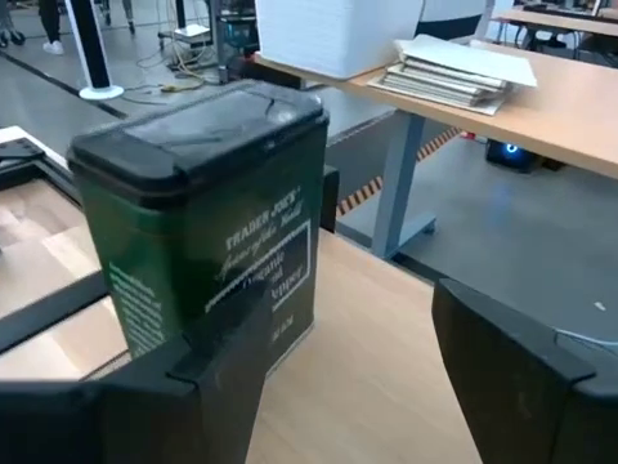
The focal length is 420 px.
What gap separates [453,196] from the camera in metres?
2.065

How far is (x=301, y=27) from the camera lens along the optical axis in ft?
3.012

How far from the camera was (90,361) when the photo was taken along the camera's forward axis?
0.308 m

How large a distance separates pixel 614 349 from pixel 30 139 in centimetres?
164.8

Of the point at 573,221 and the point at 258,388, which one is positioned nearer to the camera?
the point at 258,388

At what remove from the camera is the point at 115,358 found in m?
0.311

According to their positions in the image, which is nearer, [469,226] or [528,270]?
[528,270]

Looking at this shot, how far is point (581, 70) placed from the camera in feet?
3.704

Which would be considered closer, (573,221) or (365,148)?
(573,221)

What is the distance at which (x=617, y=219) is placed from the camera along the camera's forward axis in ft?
6.435

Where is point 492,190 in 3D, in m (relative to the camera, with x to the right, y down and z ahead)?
(0.944, -0.216, 2.133)

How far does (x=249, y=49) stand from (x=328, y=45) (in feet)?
6.877

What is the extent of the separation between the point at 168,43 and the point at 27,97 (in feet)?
4.625

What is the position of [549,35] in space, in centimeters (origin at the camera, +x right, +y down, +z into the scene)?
(147.7, -120.7, 252.3)

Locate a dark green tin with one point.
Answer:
[213,221]

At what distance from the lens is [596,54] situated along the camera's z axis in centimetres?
239.1

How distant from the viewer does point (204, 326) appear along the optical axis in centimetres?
7.7

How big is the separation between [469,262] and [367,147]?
1.071 meters
